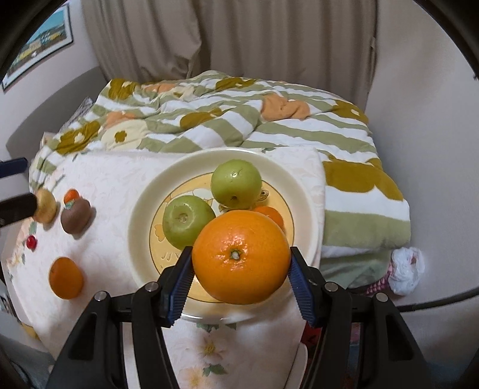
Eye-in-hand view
The real width of the orange located at (x=242, y=254) is roughly 0.054 meters.
Of the plate located at (x=188, y=176) and the small green apple located at (x=187, y=214), the one sitting further away is the plate.
